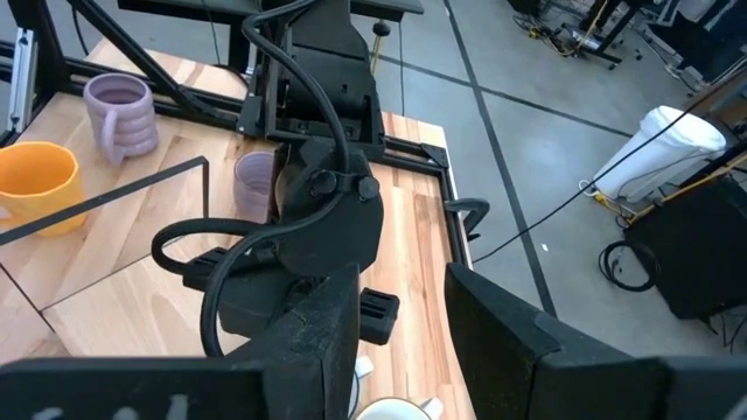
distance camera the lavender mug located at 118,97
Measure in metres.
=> 0.570
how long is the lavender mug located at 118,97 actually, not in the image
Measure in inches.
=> 4.8
